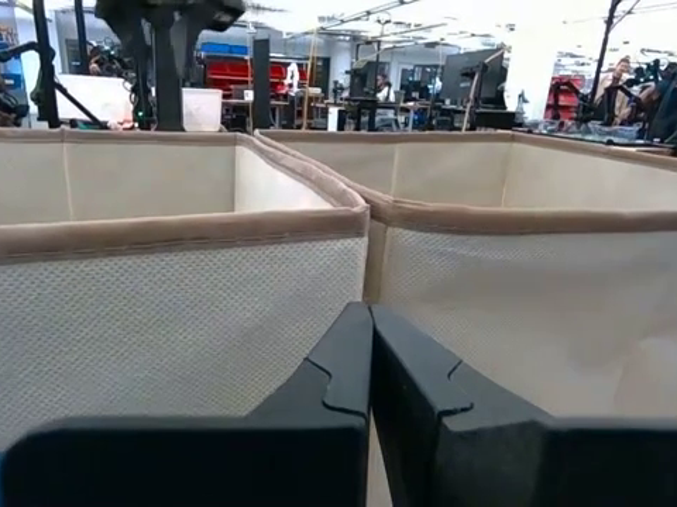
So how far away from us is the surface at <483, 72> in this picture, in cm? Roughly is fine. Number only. 349
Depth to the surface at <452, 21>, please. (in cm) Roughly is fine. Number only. 448
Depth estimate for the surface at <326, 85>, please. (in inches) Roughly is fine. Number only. 186
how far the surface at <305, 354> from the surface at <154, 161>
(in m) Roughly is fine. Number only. 0.31
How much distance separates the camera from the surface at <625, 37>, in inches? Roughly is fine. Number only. 165
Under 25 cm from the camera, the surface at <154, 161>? nope
